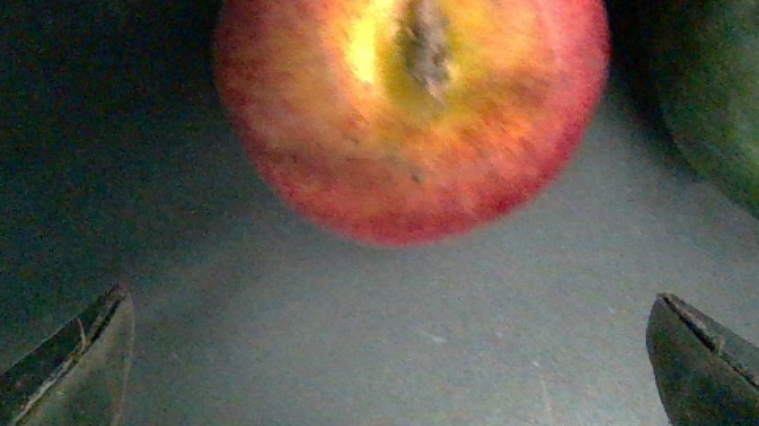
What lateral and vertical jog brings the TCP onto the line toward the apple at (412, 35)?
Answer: 0.003 m right, then 0.040 m up
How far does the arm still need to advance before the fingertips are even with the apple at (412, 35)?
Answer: ~0.018 m
